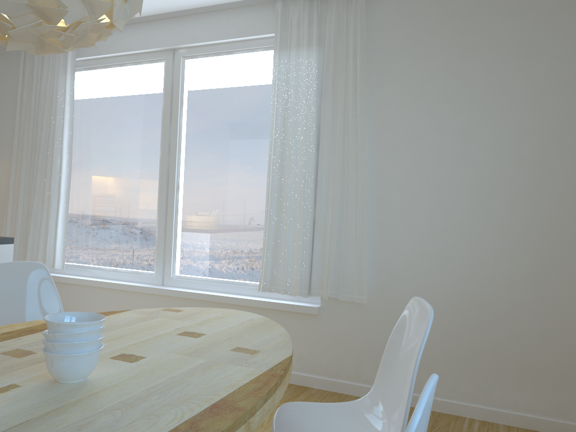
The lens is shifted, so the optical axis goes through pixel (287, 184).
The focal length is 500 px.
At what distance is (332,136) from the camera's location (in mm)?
3318

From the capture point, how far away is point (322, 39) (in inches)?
135

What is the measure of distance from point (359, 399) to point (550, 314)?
1.53m

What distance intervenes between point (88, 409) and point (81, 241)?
11.7 ft

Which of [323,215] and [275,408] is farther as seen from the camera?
[323,215]

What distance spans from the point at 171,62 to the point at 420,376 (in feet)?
9.78

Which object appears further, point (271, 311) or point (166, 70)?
point (166, 70)

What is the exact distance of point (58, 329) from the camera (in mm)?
1243

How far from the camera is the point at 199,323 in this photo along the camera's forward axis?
6.44 ft

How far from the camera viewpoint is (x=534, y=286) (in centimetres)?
284

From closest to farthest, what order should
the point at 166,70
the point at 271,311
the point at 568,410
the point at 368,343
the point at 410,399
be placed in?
1. the point at 410,399
2. the point at 568,410
3. the point at 368,343
4. the point at 271,311
5. the point at 166,70

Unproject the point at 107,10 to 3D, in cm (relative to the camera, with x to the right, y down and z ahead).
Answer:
(-47, -46, 131)

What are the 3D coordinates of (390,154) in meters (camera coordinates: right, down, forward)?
(0.66, -0.19, 3.22)

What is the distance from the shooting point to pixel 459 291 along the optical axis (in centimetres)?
300

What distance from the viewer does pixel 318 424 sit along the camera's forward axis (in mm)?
1712

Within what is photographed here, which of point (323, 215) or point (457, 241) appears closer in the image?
point (457, 241)

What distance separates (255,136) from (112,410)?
2.78 meters

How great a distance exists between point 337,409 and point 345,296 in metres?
1.39

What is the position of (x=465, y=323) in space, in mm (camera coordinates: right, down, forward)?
(1061, 829, 2978)

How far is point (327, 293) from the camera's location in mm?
3196

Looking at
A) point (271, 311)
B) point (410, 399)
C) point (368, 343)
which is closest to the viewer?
point (410, 399)

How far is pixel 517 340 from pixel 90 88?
3.89 m

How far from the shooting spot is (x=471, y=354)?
2.96m
